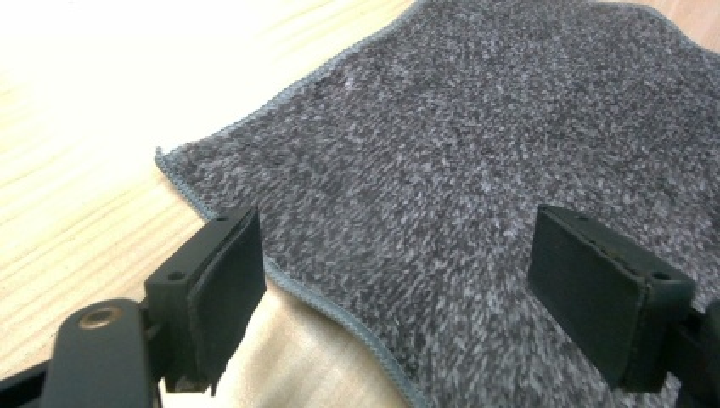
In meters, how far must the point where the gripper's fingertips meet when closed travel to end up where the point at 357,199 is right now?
0.040

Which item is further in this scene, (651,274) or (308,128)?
(308,128)

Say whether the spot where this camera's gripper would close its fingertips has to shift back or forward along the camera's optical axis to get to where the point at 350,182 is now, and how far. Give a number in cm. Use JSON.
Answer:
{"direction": "forward", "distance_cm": 4.1}

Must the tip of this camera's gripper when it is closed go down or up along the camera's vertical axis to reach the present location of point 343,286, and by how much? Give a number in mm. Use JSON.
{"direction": "down", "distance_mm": 19}

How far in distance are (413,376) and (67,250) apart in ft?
0.418

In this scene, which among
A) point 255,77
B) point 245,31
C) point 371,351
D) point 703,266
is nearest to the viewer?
point 371,351

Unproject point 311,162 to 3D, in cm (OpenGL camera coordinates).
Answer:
(-2.0, 1.8, -15.9)

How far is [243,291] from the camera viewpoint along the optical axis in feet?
0.274

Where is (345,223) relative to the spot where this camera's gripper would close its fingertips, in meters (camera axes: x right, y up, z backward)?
(-0.016, -0.001, -0.031)

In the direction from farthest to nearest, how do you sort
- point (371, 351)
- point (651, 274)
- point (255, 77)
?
point (255, 77)
point (371, 351)
point (651, 274)

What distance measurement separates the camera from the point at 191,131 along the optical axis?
0.166m

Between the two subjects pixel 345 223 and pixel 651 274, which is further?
pixel 345 223

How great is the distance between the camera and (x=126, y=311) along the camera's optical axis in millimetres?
61

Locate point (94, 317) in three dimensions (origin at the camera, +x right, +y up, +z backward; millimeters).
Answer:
(-44, -19, -61)

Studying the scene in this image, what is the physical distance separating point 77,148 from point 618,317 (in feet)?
0.640

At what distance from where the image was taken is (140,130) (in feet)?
0.539

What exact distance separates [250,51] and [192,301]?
0.173m

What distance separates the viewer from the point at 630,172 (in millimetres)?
170

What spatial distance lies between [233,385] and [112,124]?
0.128 metres

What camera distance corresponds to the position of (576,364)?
0.102m

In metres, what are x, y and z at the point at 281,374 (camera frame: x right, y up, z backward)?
(-0.024, -0.054, -0.115)

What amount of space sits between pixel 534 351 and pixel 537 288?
0.026 meters

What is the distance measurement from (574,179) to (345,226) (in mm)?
107

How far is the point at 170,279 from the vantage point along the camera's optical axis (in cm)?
6.5

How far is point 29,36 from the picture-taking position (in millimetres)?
193

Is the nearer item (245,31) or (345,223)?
(345,223)

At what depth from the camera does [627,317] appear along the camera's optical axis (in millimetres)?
65
